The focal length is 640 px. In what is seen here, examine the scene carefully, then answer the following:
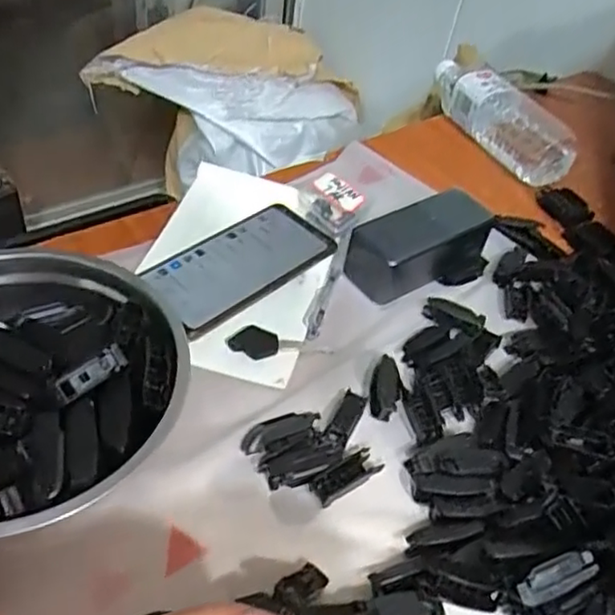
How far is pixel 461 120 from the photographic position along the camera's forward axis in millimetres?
721

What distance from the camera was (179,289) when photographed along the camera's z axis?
1.634 feet

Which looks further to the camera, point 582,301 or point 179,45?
point 179,45

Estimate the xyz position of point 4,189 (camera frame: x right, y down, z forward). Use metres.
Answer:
(-0.536, -0.208, 1.133)

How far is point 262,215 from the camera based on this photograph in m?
0.569

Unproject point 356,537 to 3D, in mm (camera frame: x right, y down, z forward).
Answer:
(30, 140, 393)

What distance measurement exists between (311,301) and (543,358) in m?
0.183

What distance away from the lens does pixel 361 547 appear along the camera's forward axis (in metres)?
0.389

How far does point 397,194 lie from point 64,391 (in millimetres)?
351

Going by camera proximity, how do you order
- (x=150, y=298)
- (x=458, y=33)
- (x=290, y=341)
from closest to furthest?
1. (x=150, y=298)
2. (x=290, y=341)
3. (x=458, y=33)

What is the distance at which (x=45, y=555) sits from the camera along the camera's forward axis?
14.14 inches

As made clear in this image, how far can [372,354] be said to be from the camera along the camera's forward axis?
0.487 m

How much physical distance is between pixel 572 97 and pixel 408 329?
46.3 cm

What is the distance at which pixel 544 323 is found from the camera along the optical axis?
20.32 inches

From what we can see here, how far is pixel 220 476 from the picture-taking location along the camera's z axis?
0.407 m

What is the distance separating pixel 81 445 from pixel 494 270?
0.368 metres

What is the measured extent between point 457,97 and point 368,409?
0.421 metres

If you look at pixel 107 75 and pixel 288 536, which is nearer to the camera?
pixel 288 536

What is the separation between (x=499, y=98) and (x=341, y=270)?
0.977 feet

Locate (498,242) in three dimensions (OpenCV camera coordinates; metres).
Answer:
(0.171, -0.059, 0.575)

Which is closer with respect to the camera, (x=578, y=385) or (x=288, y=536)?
(x=288, y=536)

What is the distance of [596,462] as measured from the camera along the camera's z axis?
421 millimetres

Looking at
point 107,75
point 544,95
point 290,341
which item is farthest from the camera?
point 107,75
